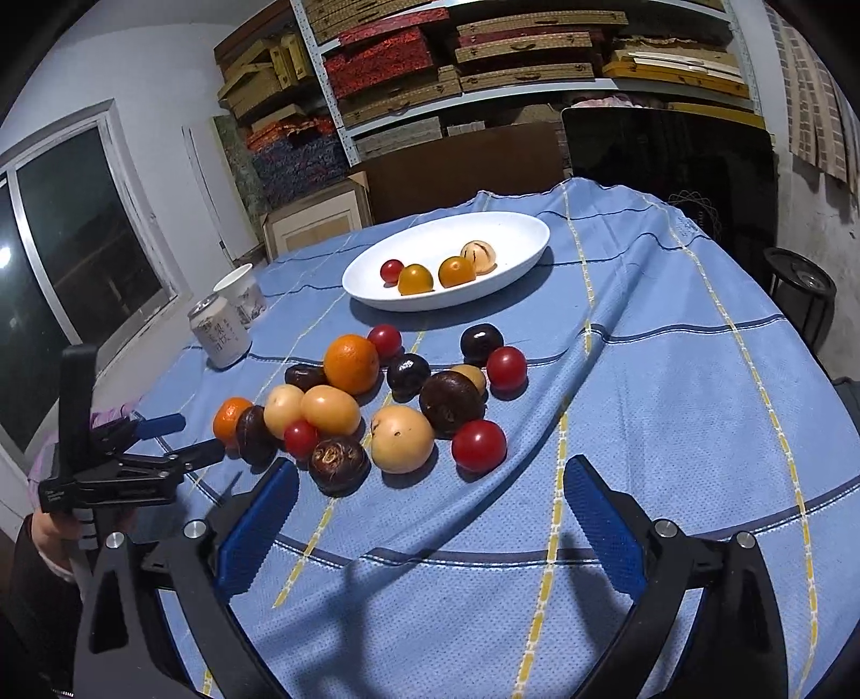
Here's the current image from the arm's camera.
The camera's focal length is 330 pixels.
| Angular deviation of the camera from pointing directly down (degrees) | 54° |
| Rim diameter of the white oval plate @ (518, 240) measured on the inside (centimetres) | 24.1 cm |
